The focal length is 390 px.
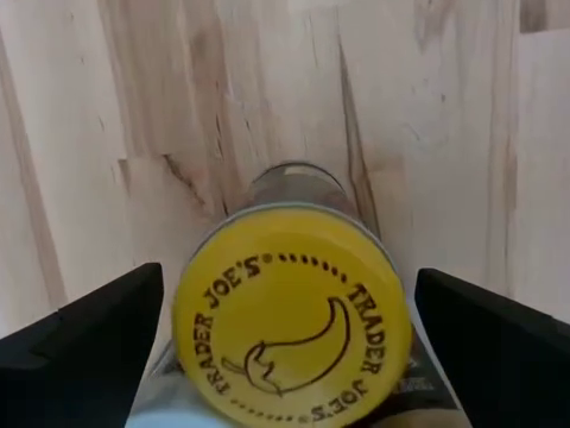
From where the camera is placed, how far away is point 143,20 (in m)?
0.166

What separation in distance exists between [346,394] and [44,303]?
0.626 ft

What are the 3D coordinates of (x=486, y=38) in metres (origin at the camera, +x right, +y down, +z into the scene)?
(0.081, -0.071, 0.162)

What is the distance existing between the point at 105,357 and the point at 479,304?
78mm

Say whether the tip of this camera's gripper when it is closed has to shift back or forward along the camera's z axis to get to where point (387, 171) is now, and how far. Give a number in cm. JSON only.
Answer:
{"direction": "forward", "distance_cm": 6.6}

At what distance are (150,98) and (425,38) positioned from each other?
12.2cm

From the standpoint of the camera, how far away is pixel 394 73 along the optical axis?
166 mm

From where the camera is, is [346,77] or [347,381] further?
[346,77]

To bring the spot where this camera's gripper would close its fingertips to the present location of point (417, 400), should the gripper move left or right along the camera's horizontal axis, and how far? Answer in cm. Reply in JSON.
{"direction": "right", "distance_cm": 2.8}

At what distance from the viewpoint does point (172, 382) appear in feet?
0.293

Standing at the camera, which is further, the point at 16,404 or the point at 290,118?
the point at 290,118

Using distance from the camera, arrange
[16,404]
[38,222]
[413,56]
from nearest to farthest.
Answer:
[16,404] → [413,56] → [38,222]

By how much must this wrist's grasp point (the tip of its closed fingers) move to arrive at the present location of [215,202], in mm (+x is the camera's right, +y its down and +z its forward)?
(-36, -25, 74)

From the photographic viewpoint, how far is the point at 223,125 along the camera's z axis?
175 mm

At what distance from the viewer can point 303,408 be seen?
79mm

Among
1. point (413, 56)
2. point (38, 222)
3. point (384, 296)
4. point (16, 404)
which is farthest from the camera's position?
point (38, 222)

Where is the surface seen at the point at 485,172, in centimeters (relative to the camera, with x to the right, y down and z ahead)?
(8.7, -1.8, 17.4)

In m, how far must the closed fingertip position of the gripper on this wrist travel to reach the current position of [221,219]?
0.084

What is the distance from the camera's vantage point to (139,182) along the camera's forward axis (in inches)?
7.19

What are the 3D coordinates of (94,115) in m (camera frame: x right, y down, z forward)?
(-0.091, -0.047, 0.176)

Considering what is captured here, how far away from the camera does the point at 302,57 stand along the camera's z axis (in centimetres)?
16.7

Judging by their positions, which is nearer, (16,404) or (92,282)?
(16,404)

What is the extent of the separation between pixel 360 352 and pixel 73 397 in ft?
0.171

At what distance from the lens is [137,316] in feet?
0.281

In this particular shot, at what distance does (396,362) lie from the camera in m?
0.076

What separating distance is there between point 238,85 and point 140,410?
0.439ft

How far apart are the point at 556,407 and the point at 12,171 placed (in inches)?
8.84
